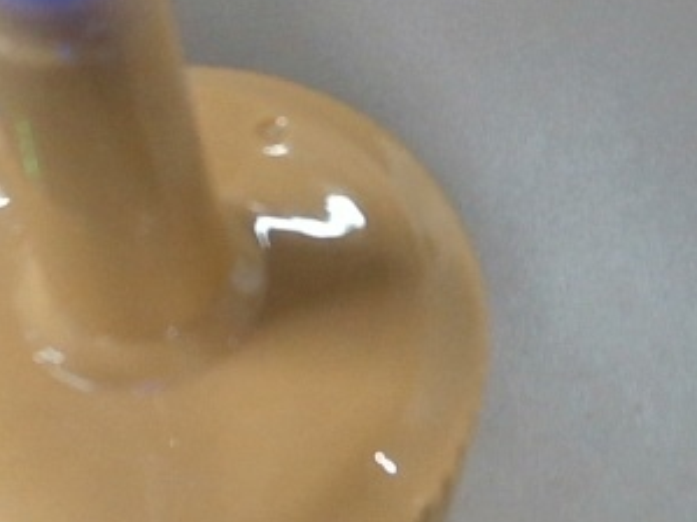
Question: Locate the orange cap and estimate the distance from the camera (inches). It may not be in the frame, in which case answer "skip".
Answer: skip

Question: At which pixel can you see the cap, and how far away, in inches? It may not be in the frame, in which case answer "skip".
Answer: column 155, row 422, 4.0 inches

